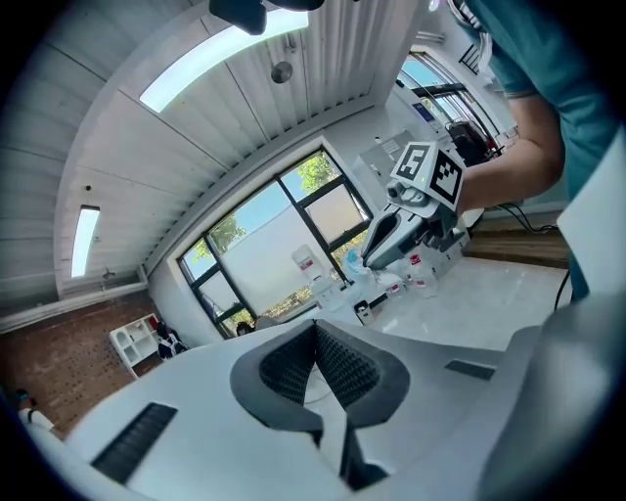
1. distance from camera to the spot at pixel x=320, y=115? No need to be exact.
230 cm
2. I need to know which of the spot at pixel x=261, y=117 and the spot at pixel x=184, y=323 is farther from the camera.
The spot at pixel x=184, y=323
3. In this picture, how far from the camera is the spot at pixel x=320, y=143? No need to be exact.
266 cm
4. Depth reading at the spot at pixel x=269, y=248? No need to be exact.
299 cm
